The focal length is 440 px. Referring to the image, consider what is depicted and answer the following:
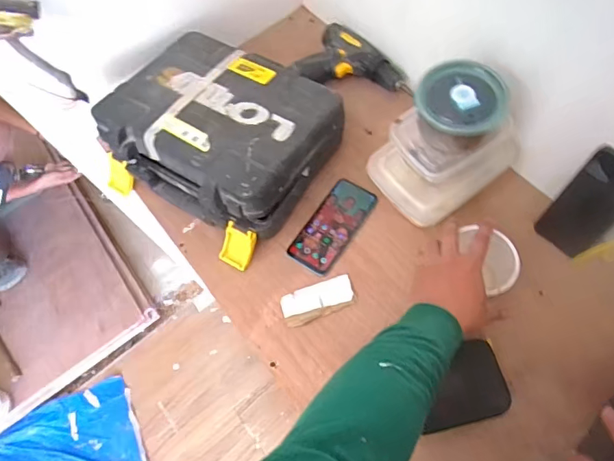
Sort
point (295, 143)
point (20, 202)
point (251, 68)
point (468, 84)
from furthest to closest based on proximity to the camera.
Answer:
1. point (20, 202)
2. point (251, 68)
3. point (295, 143)
4. point (468, 84)

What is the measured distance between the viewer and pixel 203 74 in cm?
72.5

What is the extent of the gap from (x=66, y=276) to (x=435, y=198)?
1.34 metres

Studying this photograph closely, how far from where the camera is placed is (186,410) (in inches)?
54.92

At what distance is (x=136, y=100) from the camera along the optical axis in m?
0.70

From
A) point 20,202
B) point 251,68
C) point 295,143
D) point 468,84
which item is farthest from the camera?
point 20,202

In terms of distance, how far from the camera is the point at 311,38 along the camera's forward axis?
2.844 feet

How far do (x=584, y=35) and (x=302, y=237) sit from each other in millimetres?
467

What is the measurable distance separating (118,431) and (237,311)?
99.6 centimetres

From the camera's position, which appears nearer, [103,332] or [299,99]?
[299,99]

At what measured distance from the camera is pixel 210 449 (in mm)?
1351

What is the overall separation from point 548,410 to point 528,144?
1.264 feet

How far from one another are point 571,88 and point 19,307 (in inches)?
65.60

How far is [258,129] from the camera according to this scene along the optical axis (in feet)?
2.15

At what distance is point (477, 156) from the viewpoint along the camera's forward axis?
604mm

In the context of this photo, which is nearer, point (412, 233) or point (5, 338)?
point (412, 233)

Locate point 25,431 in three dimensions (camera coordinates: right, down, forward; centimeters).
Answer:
(-86.5, 61.9, 141.5)

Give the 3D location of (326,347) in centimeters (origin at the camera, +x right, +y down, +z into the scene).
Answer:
(2.8, 16.7, 63.5)

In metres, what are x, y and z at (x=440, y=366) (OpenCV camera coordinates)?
(0.125, 0.127, 0.409)

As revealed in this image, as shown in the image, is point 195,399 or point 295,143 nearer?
point 295,143

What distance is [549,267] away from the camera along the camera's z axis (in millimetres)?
628

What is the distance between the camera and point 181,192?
0.74 meters

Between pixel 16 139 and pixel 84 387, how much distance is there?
807mm
